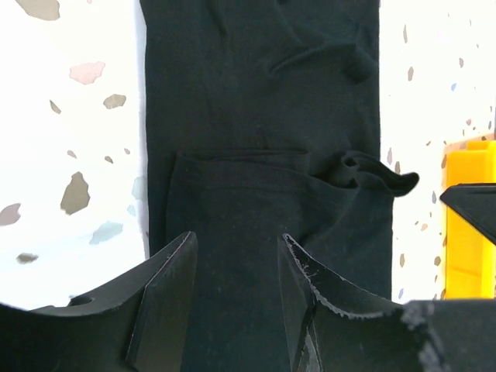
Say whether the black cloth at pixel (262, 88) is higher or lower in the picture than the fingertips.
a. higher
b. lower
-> a
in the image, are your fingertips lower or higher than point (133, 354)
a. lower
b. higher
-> b
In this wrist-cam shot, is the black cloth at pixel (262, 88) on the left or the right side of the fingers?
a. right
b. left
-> a
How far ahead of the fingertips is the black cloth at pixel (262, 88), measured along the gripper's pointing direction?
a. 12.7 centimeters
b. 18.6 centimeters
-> a
